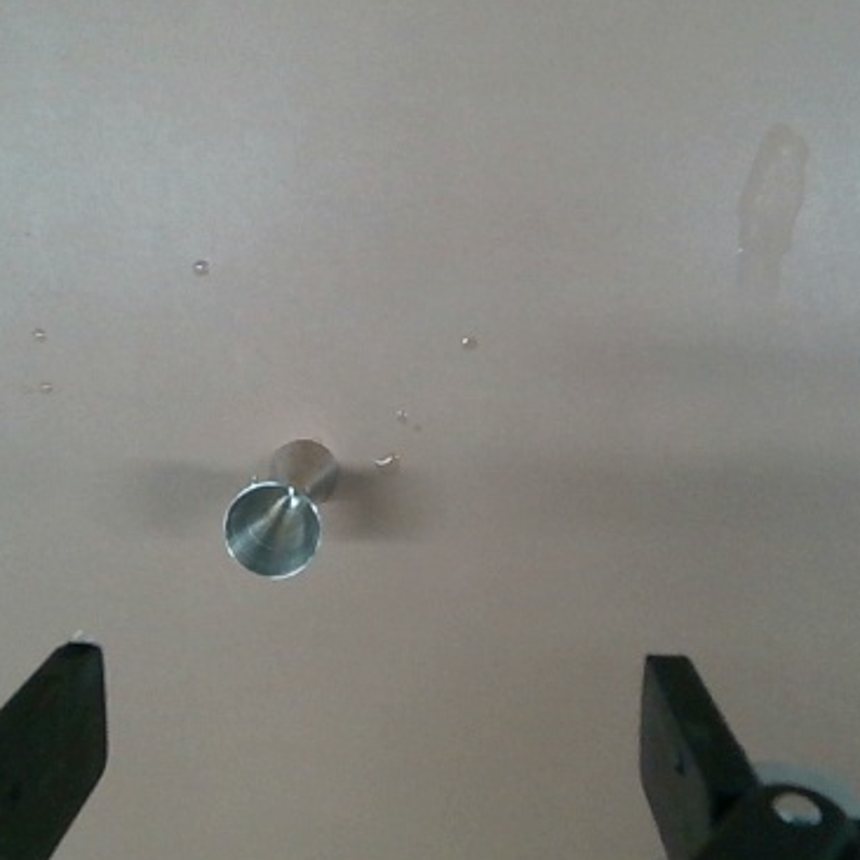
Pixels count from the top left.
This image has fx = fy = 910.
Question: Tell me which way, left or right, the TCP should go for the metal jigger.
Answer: left

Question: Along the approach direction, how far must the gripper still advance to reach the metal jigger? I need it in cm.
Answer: 28.4 centimetres

